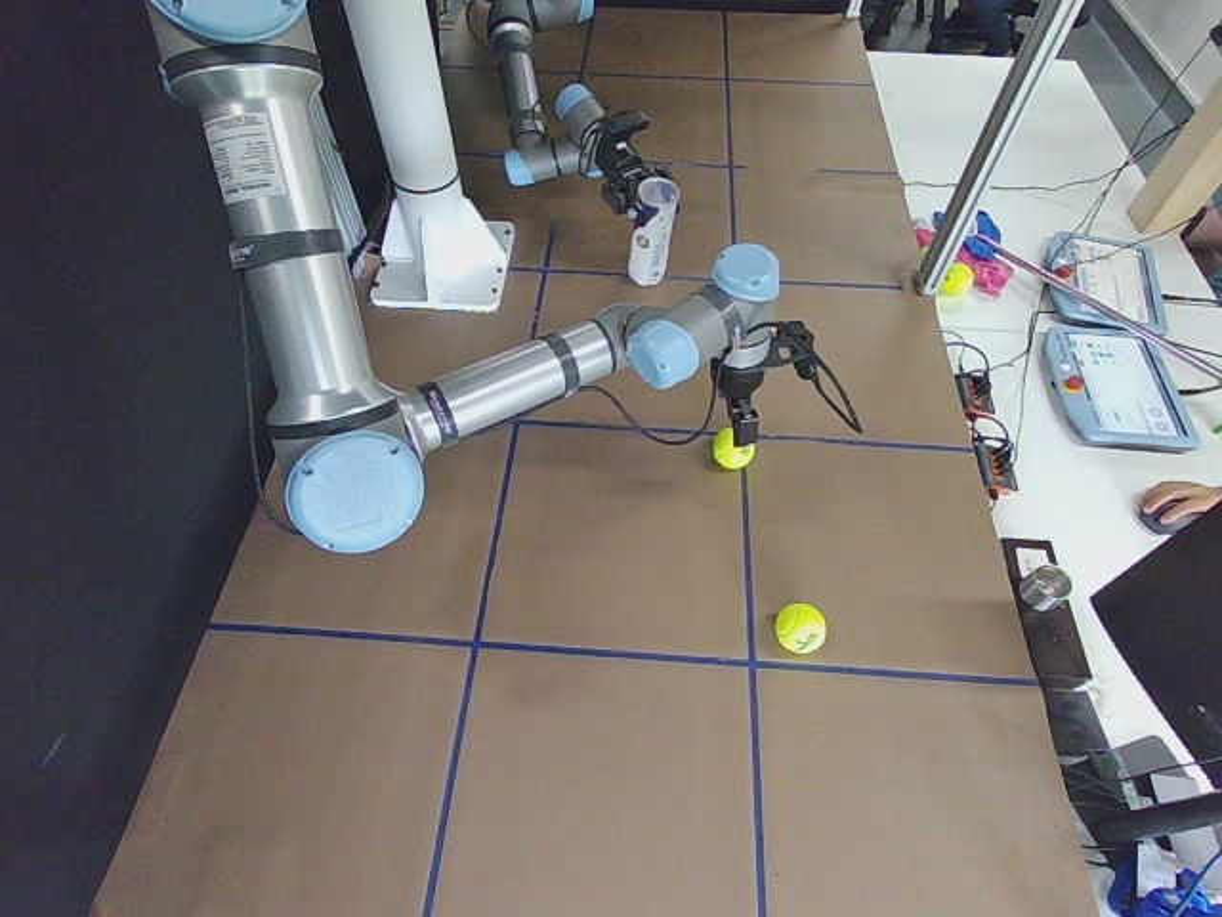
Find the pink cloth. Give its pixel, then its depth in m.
(993, 276), 1.602 m
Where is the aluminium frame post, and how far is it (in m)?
(961, 214), 1.282 m
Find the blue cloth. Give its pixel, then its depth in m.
(988, 230), 1.698 m
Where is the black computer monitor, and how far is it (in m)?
(1161, 619), 0.897 m
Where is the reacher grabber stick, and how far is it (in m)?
(1194, 354), 1.430 m
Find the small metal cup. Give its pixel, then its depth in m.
(1041, 587), 1.079 m
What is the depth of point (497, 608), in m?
1.055
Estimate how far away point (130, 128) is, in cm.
88.6
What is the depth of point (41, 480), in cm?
80.8
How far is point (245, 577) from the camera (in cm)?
108.5
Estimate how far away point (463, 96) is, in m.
1.870
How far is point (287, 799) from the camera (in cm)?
90.7
